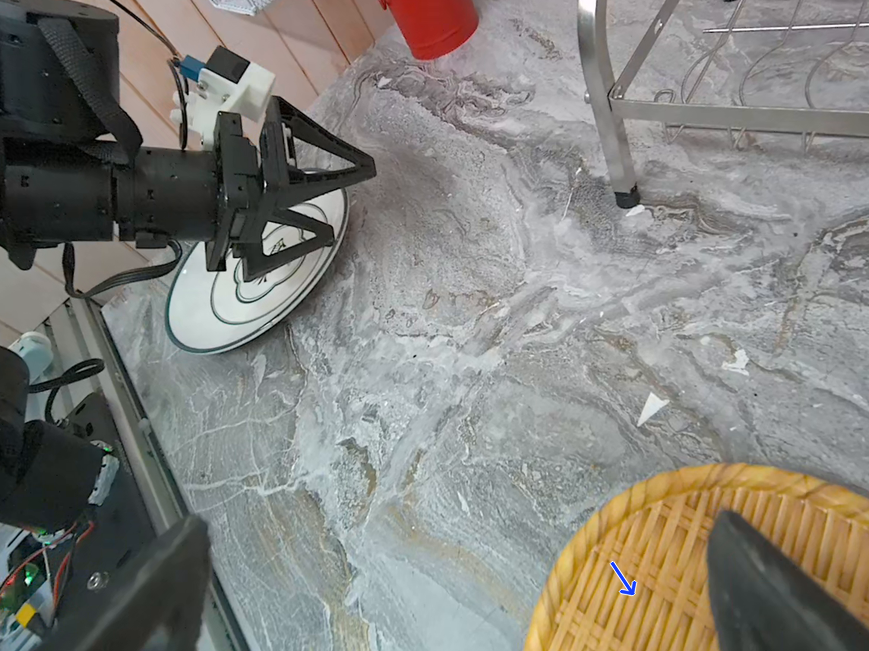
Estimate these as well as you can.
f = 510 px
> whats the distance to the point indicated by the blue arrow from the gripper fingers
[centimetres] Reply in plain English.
Measured at the fingertips, my distance to the point indicated by the blue arrow is 16.1 centimeters.
